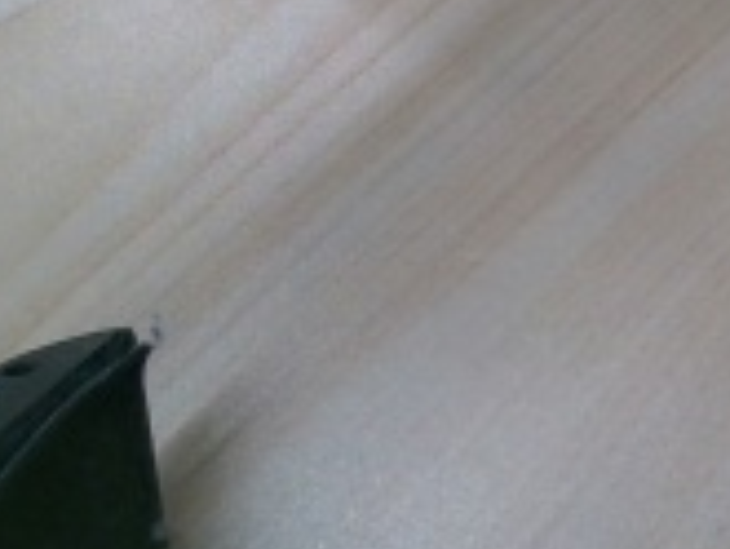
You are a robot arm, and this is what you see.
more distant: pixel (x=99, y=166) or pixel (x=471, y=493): Pixel (x=99, y=166).
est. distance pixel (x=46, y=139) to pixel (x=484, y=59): 5.7 centimetres.
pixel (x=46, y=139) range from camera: 13.0 centimetres.
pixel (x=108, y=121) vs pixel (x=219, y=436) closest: Pixel (x=219, y=436).
